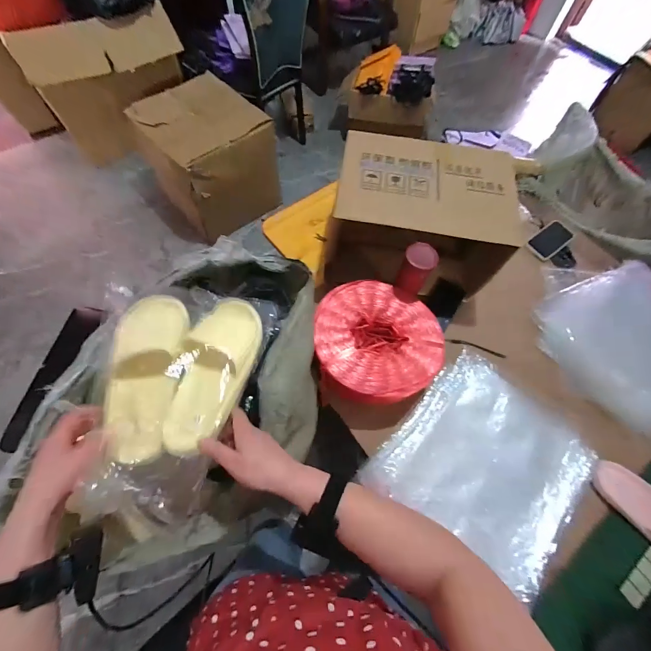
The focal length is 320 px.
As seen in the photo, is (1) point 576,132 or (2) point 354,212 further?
(1) point 576,132

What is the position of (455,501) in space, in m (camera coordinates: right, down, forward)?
(0.266, 0.360, 0.656)

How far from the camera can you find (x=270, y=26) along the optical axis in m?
1.465

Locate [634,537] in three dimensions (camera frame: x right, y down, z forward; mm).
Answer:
(654, 448, 679)

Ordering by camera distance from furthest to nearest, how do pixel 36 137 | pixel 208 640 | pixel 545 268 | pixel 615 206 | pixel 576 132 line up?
pixel 36 137, pixel 615 206, pixel 576 132, pixel 545 268, pixel 208 640

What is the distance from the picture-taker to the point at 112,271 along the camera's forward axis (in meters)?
1.761

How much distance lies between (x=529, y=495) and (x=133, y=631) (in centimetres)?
137.4

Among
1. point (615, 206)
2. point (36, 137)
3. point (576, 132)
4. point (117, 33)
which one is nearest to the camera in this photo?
point (576, 132)

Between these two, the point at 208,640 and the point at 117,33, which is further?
the point at 117,33

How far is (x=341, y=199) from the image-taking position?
69.6 cm

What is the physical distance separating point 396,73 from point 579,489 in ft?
7.626

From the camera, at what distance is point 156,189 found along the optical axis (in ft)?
5.563

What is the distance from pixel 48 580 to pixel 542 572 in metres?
0.774

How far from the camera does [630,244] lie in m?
1.241

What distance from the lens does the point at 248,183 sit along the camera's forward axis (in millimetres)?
1570

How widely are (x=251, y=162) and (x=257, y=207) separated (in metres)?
0.214

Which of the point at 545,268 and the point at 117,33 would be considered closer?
the point at 545,268

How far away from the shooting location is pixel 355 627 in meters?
0.295

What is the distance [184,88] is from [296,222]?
1039mm

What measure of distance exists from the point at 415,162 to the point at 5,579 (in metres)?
0.922

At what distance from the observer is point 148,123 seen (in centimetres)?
146.7

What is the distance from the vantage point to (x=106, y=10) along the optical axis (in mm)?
1483

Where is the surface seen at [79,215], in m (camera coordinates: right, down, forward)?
(-1.544, -0.692, 2.015)
